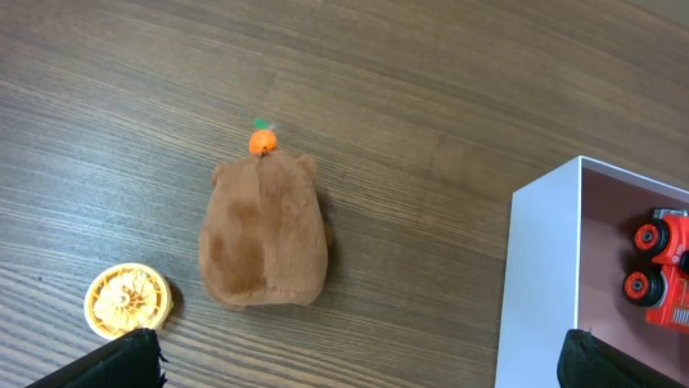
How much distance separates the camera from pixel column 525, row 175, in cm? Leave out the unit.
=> 40.0
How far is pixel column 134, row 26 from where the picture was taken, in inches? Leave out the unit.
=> 14.6
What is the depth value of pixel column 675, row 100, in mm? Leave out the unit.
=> 477
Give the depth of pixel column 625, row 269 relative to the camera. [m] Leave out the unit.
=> 0.385
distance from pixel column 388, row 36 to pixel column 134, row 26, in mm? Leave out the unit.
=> 234
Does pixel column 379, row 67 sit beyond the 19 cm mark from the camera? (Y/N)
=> Y
